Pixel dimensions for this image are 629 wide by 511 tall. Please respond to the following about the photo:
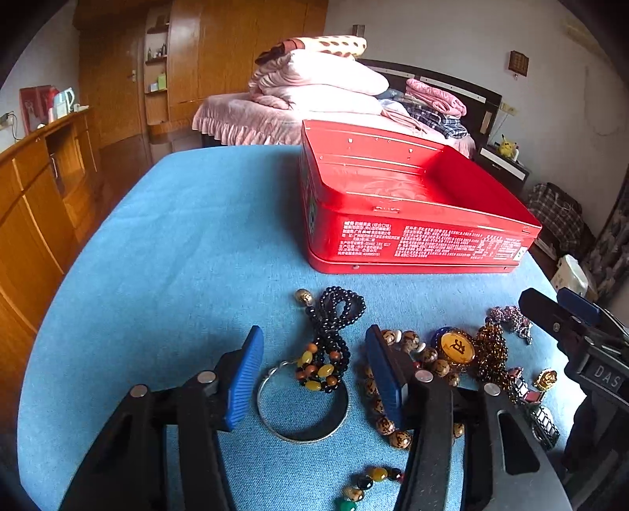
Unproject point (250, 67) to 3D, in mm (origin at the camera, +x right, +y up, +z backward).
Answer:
(-874, 2733, -2359)

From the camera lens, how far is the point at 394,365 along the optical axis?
0.079 meters

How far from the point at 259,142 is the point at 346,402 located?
1156 millimetres

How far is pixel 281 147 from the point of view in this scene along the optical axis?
14.79 inches

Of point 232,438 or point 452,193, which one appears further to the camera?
point 452,193

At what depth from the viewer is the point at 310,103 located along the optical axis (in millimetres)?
925

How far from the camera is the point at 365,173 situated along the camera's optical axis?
0.328m

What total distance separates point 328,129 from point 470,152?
2.075 m

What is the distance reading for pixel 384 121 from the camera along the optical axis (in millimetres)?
1123

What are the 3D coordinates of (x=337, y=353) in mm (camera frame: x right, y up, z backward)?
(11, -43, -116)

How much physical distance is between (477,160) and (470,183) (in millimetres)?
1960

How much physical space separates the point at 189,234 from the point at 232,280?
74 mm

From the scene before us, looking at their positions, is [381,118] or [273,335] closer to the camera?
[273,335]

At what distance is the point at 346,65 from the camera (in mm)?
875

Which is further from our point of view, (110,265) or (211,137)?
(211,137)

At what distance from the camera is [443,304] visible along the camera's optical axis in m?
0.172

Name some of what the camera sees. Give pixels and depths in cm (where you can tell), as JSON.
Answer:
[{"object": "round gold-faced pendant", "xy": [455, 347], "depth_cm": 13.6}, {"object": "brown patterned bead bracelet", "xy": [392, 427]}, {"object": "blue cloth table", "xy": [177, 255], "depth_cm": 17.9}, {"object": "silver bangle", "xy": [301, 434]}]

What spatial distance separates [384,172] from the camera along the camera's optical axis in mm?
342
